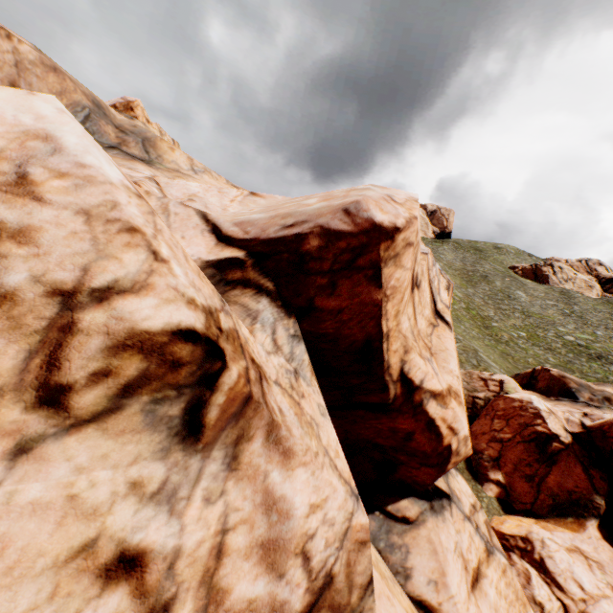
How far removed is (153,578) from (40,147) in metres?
5.17

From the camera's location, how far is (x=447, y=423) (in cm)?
838

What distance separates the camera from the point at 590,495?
14602 millimetres

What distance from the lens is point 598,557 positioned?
12.6m

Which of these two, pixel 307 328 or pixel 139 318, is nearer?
pixel 139 318

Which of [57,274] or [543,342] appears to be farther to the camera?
[543,342]

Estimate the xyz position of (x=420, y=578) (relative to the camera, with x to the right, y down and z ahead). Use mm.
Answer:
(3035, 7286, 8195)

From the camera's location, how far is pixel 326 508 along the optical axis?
4832mm

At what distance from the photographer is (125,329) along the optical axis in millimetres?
3354

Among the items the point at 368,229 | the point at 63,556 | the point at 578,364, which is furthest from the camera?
the point at 578,364

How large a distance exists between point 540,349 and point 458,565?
39465 millimetres

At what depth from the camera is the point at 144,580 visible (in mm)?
3268

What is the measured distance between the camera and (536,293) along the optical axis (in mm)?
59219

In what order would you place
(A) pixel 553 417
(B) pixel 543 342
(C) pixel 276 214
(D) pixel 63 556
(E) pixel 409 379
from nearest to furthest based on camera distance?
(D) pixel 63 556 < (C) pixel 276 214 < (E) pixel 409 379 < (A) pixel 553 417 < (B) pixel 543 342

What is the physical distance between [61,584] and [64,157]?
4.66m

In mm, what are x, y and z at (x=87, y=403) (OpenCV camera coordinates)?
(-2204, 979, 3086)

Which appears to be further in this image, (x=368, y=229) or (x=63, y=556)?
(x=368, y=229)

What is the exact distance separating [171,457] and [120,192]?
346 cm

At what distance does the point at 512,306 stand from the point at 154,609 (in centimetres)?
6064

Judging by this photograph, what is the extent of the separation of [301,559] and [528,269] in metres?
84.0

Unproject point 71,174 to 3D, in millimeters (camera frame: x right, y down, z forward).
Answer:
(-2910, -1630, 3793)

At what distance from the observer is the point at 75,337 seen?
3137 mm

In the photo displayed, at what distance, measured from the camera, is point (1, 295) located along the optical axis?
118 inches
